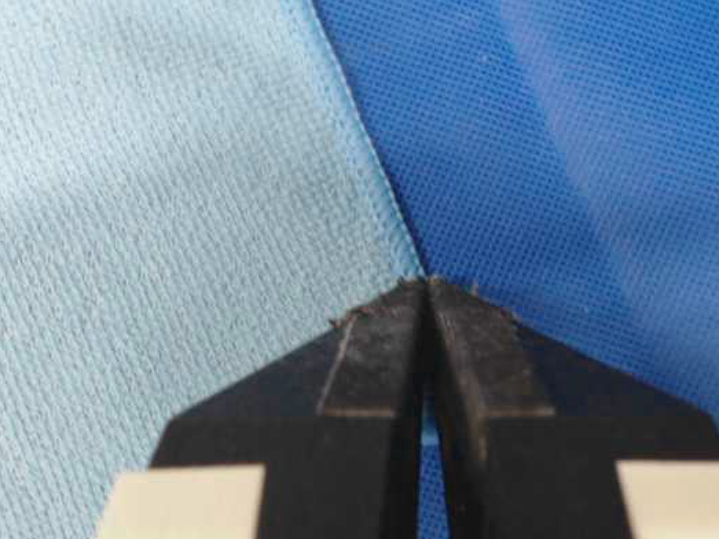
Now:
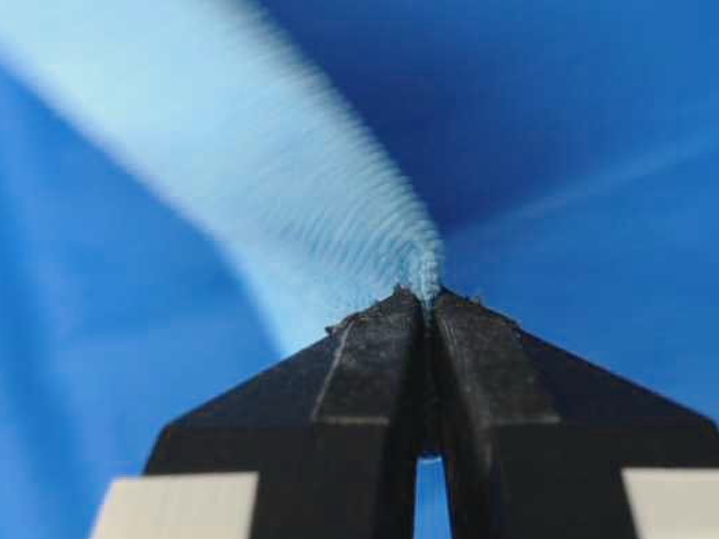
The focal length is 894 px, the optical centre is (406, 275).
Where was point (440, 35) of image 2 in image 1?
out of view
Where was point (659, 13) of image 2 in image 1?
out of view
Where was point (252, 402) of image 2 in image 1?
on the gripper
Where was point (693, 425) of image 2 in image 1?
on the gripper
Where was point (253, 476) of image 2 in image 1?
on the gripper
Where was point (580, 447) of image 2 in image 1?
on the gripper
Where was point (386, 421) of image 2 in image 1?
on the gripper
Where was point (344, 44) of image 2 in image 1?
out of view
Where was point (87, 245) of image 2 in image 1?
out of view
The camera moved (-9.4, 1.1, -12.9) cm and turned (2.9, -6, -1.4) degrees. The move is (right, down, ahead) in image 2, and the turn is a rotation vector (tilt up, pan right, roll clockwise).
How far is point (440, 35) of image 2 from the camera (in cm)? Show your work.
In image 1: out of view, so can't triangulate
Depth by eye ≈ 31.2 cm
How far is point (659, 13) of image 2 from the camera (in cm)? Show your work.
In image 1: out of view, so can't triangulate
Depth by eye ≈ 30.8 cm
